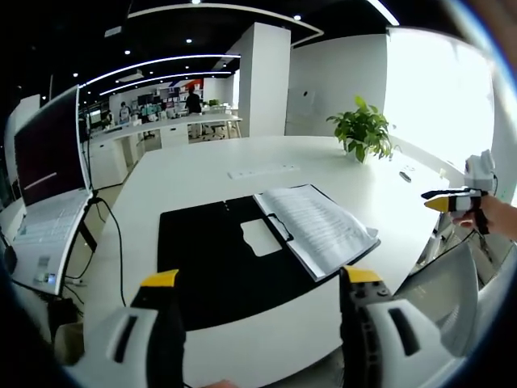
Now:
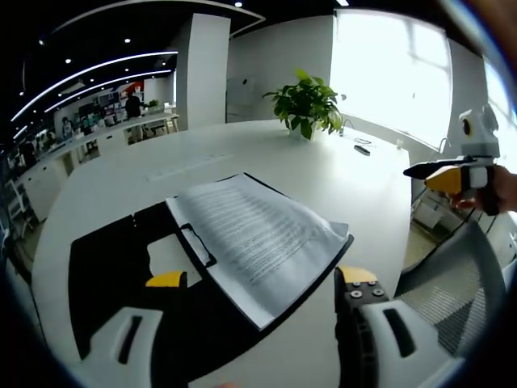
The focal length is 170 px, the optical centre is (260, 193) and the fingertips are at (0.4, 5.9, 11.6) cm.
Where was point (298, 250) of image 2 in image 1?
[344, 240]
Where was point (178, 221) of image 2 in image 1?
[265, 210]
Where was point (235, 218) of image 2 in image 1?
[306, 215]
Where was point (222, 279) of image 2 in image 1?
[297, 248]
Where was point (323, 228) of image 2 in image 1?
[361, 230]
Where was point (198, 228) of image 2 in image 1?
[281, 217]
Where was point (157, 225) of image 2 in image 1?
[247, 211]
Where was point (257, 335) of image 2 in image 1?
[314, 284]
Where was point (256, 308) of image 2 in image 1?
[316, 268]
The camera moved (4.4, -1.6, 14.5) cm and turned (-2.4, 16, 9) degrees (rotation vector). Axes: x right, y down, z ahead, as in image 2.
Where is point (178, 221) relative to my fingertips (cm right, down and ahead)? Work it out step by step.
Match in image 1: (265, 210)
Lens distortion: too large to triangulate
Depth ≈ 27.0 cm
Right of the camera ≈ -14.4 cm
Down from the camera ≈ 4.7 cm
Offset = (right, down, depth) - fingertips = (-14.4, 4.7, 27.0) - (0.4, 5.9, 11.6) = (-14.8, -1.2, 15.4) cm
Between the fingers? no
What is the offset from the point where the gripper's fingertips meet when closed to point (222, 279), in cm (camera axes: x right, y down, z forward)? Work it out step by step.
Match in image 1: (297, 248)
Lens distortion: too large to triangulate
Depth ≈ 19.0 cm
Right of the camera ≈ -4.8 cm
Down from the camera ≈ 10.7 cm
Offset = (right, down, depth) - fingertips = (-4.8, 10.7, 19.0) - (0.4, 5.9, 11.6) = (-5.2, 4.8, 7.4) cm
Between the fingers? no
